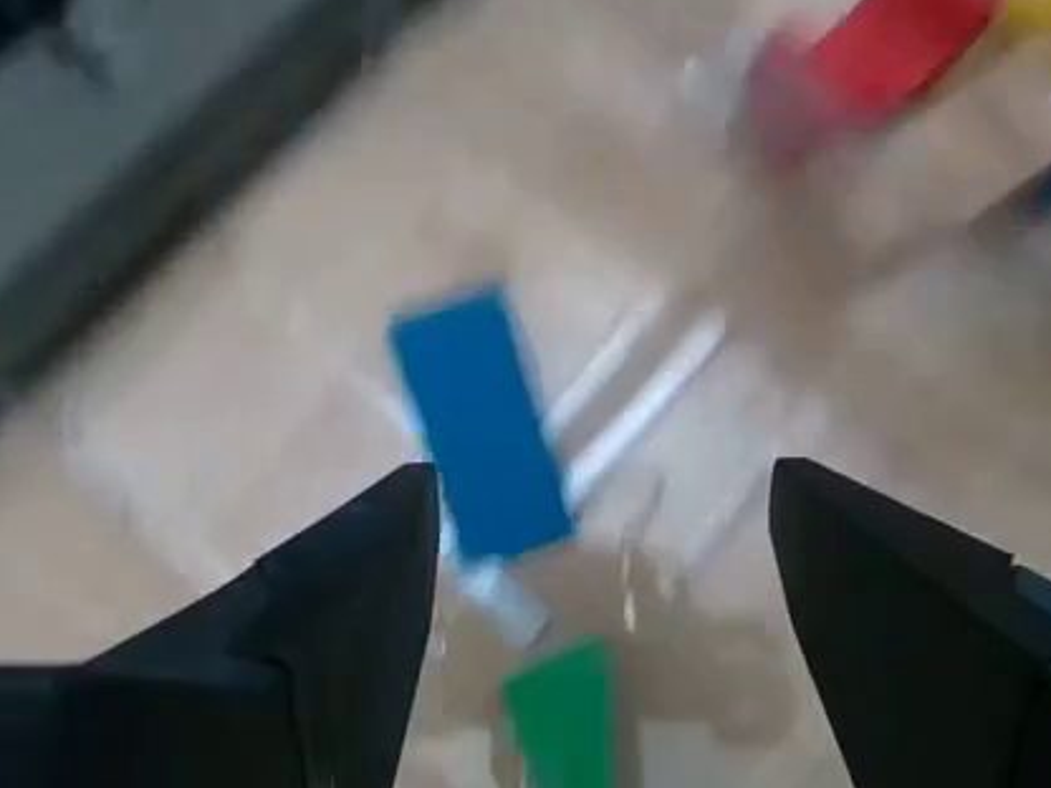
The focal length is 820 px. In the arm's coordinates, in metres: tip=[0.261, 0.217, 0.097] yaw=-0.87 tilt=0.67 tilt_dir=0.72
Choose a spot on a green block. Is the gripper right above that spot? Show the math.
Green block: pixel (562, 721)
Where the gripper would land: (579, 576)
Offset right in the picture ≈ -0.005 m
Offset up in the picture ≈ -0.034 m
Picture right, in the arm's axes = (cos(yaw), sin(yaw)) = (cos(-0.87), sin(-0.87)) = (0.645, -0.764)
Picture up, in the arm's axes = (-sin(yaw), cos(yaw)) = (0.764, 0.645)
Move = offset right · picture right + offset up · picture up = -0.005 · (0.645, -0.764) + (-0.034) · (0.764, 0.645) = (-0.029, -0.018) m
New position = tip + move = (0.261, 0.217) + (-0.029, -0.018) = (0.232, 0.199) m
Distance to move = √((-0.029)² + (-0.018)²) = 0.034 m
Lined up (within 0.02 m)? 0.034 ≥ 0.02, so no
